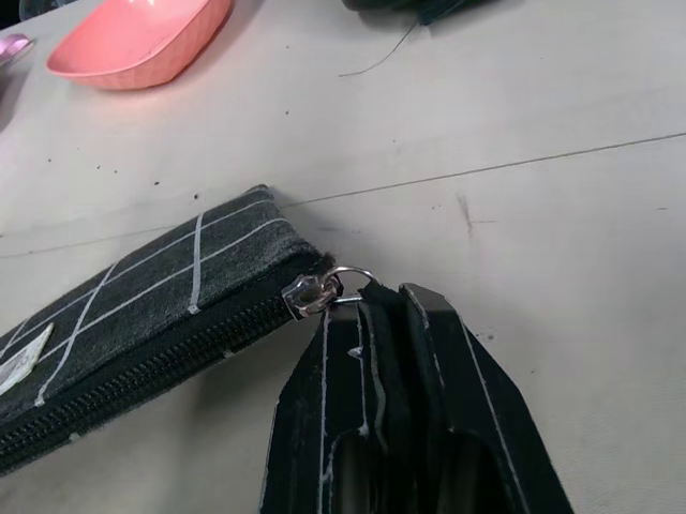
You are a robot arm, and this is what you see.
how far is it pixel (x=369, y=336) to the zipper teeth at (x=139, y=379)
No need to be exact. around 2 inches
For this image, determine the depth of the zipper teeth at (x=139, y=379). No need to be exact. around 4 inches
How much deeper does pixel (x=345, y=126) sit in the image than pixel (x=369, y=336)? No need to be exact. around 6 inches
